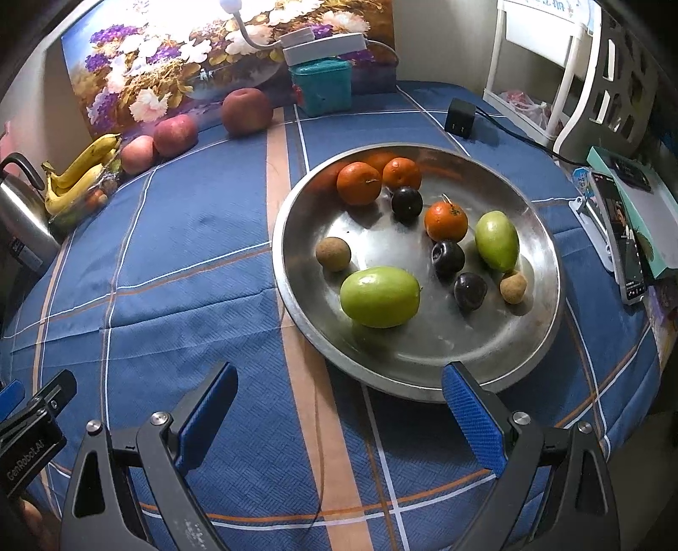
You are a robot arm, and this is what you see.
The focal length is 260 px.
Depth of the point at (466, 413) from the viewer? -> 8.3 cm
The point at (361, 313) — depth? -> 15.7 cm
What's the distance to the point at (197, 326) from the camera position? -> 18.6 cm
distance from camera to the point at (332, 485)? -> 13.0 cm
